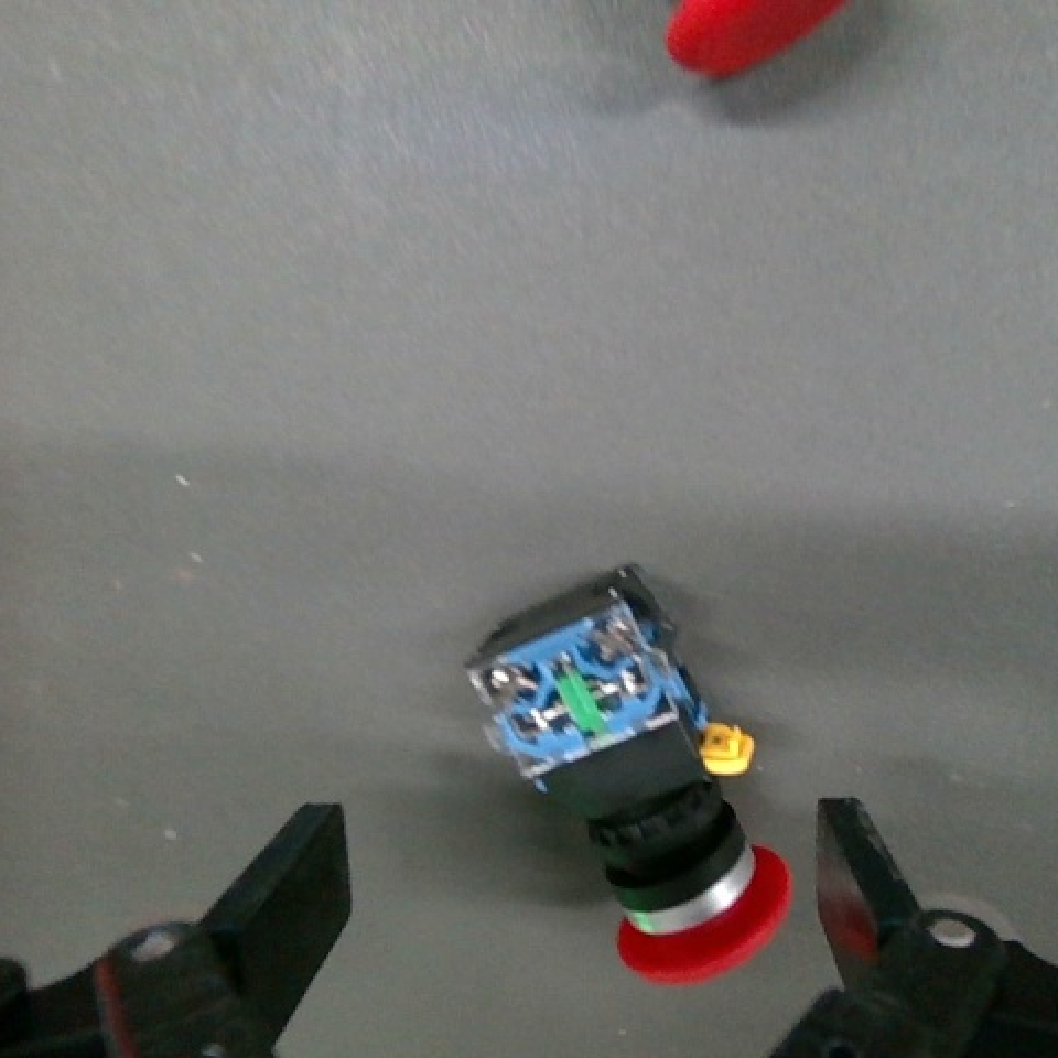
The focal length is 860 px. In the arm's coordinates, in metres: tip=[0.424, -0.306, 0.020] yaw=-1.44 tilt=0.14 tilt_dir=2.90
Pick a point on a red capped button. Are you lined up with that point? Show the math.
Red capped button: pixel (620, 785)
Spot straight below the gripper: (587, 854)
Gap right in the image ≈ 0.007 m
Gap up in the image ≈ 0.017 m
Image right, in the arm's axes = (cos(yaw), sin(yaw)) = (cos(-1.44), sin(-1.44)) = (0.130, -0.991)
Image up, in the arm's axes = (-sin(yaw), cos(yaw)) = (0.991, 0.130)
Move = gap right × image right + gap up × image up = 0.007 × (0.130, -0.991) + 0.017 × (0.991, 0.130) = (0.018, -0.005) m
Target = tip + move = (0.424, -0.306) + (0.018, -0.005) = (0.442, -0.311) m
Length of the move = √(0.018² + (-0.005)²) = 0.019 m
Lined up (within 0.02 m)? 0.019 < 0.02, so yes
